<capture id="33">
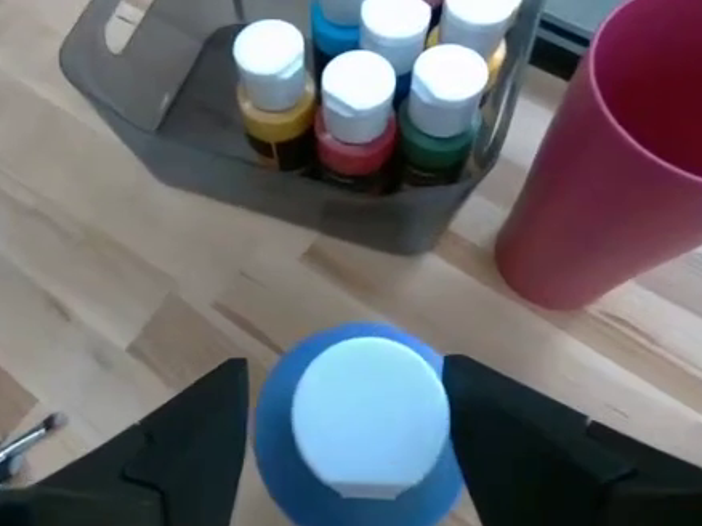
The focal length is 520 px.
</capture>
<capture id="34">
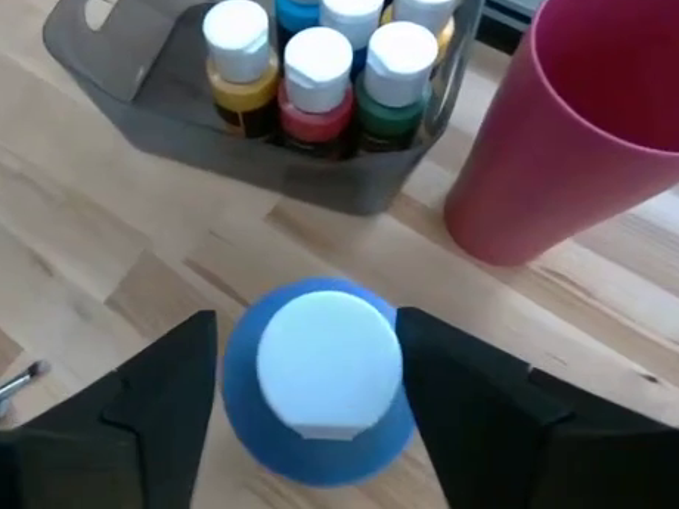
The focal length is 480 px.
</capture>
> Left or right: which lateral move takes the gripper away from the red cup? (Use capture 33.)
left
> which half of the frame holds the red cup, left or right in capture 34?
right
